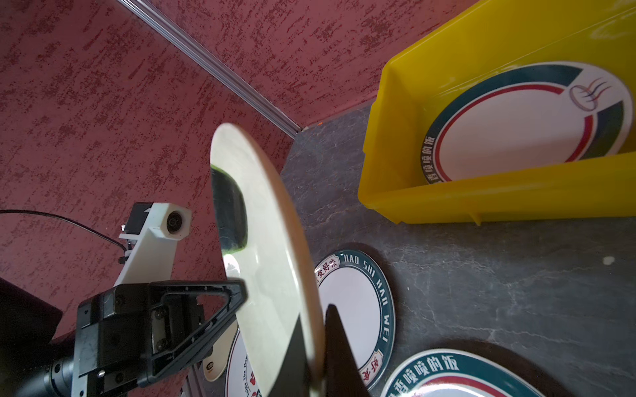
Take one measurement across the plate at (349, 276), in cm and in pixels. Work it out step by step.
Real size ≈ 16.3 cm
Edge pixels: (328, 256), (390, 355)
Apparent size = √((390 − 328)² + (355 − 256)²) = 117 px
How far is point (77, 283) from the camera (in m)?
0.490
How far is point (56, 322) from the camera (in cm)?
18.5
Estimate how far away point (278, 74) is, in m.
0.609
